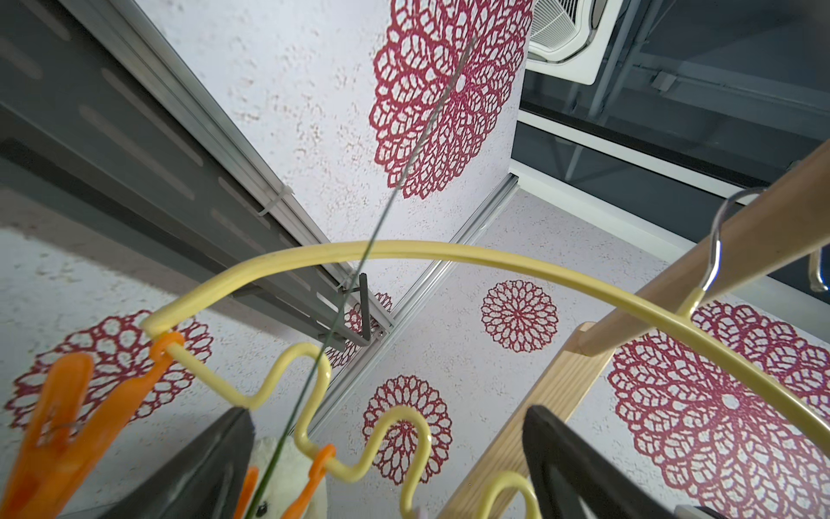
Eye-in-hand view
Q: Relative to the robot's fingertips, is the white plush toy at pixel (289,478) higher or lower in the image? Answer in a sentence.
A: In the image, the white plush toy at pixel (289,478) appears lower than the robot's fingertips.
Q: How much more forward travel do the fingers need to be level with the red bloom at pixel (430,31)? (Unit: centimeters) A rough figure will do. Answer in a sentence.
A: To be level with the red bloom at pixel (430,31), the gripper must still advance 39 cm.
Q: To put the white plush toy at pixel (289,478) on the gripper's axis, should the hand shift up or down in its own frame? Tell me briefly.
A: Move down.
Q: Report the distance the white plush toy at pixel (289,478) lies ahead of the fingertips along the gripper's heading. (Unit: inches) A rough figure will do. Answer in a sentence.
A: To be level with the white plush toy at pixel (289,478), the gripper must still advance 5 in.
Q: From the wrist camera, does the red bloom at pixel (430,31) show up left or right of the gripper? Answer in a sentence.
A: With the gripper as reference, the red bloom at pixel (430,31) sits to the right.
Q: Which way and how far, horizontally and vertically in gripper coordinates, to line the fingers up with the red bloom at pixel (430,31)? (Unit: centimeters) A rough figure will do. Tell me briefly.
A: Move 5 cm to the right and 16 cm up.
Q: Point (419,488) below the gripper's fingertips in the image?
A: Yes.
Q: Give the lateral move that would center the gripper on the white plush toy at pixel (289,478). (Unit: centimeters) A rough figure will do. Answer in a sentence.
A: The left/right displacement of the white plush toy at pixel (289,478) relative to the tool tip is 11 cm to the left.
